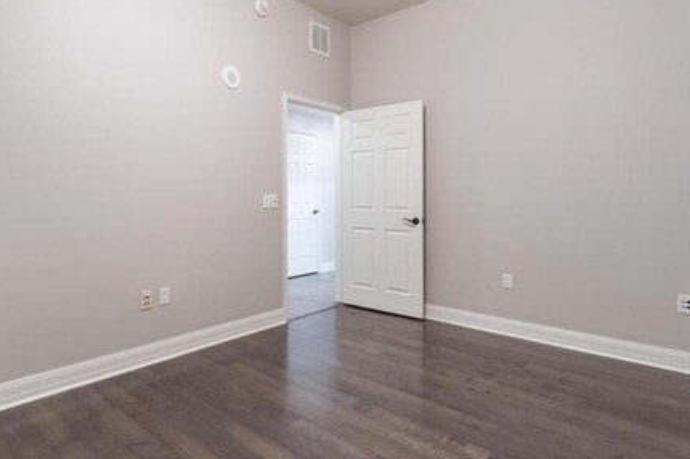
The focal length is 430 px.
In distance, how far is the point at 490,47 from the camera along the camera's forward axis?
379cm

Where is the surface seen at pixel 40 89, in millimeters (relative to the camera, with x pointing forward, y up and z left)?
(2204, 827, 1792)

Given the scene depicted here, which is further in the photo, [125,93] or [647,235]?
[647,235]

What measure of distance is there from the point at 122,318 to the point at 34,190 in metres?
1.01

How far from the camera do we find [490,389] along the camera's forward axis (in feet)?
9.14

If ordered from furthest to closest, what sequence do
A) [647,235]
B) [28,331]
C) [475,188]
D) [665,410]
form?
1. [475,188]
2. [647,235]
3. [665,410]
4. [28,331]

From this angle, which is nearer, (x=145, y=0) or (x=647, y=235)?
(x=145, y=0)

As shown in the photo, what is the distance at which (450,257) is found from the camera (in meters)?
4.14

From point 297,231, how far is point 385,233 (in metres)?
2.23

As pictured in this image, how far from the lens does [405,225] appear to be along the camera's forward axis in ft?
13.8

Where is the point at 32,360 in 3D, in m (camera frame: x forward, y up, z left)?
(2.28, -0.76, 1.82)

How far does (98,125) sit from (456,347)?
3.02 m

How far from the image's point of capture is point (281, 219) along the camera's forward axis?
12.7ft

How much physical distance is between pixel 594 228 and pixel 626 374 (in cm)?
100

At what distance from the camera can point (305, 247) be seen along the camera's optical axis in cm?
644

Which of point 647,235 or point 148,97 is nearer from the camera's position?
point 148,97

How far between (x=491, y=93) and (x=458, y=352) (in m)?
2.16

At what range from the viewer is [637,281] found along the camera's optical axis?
11.0 ft

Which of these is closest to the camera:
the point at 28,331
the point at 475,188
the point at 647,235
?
the point at 28,331

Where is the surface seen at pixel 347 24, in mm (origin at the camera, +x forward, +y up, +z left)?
(4517, 2230, -5)

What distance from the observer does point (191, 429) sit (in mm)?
2113

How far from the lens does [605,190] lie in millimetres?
3405

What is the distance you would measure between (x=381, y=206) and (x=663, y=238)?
209 centimetres
